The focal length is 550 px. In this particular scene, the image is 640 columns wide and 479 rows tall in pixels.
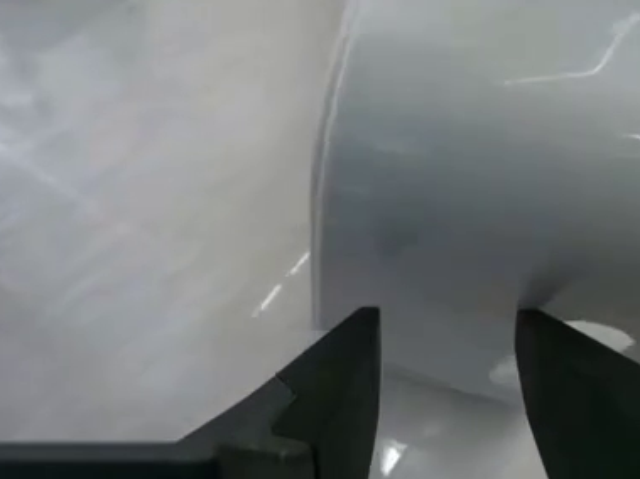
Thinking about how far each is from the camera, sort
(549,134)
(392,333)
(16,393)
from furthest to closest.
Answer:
(16,393)
(392,333)
(549,134)

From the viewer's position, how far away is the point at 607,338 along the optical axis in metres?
0.107

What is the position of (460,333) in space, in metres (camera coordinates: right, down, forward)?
(0.032, 0.021, 0.120)

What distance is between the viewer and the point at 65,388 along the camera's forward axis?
0.180m

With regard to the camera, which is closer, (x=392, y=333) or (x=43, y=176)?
(x=392, y=333)

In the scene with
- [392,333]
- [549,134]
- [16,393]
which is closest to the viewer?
[549,134]

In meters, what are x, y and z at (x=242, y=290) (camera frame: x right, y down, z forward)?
(-0.026, 0.018, 0.197)

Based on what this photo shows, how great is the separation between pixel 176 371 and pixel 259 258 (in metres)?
0.047

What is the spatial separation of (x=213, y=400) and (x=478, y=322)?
0.101 meters

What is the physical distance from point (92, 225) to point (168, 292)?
1.46 inches

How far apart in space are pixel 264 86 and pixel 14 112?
0.302 feet

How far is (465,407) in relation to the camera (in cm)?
18.6

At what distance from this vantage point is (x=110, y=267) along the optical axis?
198mm

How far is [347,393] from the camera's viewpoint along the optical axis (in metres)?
0.072

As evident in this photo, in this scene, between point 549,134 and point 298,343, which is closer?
point 549,134

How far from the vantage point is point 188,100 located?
0.228 m

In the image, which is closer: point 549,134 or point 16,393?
point 549,134

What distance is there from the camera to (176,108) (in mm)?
226

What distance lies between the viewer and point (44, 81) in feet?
0.743

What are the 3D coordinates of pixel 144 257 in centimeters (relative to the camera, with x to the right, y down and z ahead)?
(-6.0, 0.6, 20.0)

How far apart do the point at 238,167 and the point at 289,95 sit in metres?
0.041

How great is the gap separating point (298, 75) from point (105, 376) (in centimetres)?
13.9

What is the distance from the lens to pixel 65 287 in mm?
194
